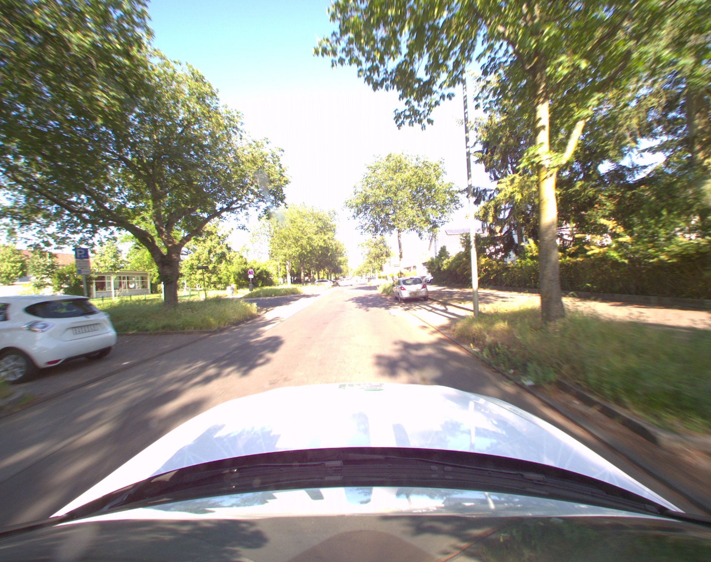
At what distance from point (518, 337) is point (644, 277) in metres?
8.15

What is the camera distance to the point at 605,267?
1075 cm

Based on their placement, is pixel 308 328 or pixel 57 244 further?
pixel 57 244

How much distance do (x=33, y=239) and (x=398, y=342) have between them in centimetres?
1684

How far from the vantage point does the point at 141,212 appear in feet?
46.7

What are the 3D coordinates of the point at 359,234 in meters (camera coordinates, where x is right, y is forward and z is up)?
(0.34, 24.61, 4.04)

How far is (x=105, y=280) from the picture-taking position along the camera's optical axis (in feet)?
144

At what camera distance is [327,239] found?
3950 centimetres

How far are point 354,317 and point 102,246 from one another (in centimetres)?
1347

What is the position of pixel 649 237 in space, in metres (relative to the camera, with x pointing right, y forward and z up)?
(9.74, 9.20, 1.43)

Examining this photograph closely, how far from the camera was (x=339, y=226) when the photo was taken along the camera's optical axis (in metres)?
41.4

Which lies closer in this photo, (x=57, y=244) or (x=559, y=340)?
(x=559, y=340)

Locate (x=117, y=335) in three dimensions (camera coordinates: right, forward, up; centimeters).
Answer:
(-550, 654, -123)

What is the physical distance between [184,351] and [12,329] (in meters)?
2.81

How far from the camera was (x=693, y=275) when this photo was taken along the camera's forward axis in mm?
7749

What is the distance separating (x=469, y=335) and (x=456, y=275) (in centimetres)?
2153

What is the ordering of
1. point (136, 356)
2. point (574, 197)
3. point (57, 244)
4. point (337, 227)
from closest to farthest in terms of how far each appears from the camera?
point (136, 356) → point (574, 197) → point (57, 244) → point (337, 227)

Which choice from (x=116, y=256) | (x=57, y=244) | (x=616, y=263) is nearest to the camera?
(x=616, y=263)

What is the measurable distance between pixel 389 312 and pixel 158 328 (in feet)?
28.4

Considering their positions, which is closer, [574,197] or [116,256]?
[574,197]

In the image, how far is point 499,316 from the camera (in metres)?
6.73

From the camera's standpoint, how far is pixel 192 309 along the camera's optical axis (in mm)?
11844

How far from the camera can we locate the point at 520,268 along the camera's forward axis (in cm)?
1613
